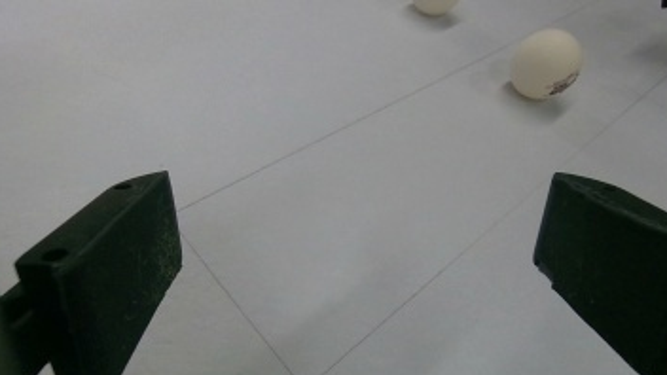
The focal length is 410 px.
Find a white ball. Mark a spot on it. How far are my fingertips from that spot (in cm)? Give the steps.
Where the fingertips would meet: pixel (349, 209), depth ~ 10.8 cm
White ball: pixel (548, 59), depth ~ 23.5 cm
Forward = object depth - fingertip depth = 23.5 - 10.8 = 12.7 cm
Right of the fingertips ~ 12.0 cm
Down from the fingertips ~ -9.2 cm
Distance = sqrt(forward**2 + right**2 + down**2) = sqrt(12.7**2 + 12.0**2 + (-9.2)**2) = 19.7 cm
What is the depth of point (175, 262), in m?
0.094
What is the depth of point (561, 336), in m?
0.160
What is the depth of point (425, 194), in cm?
19.9
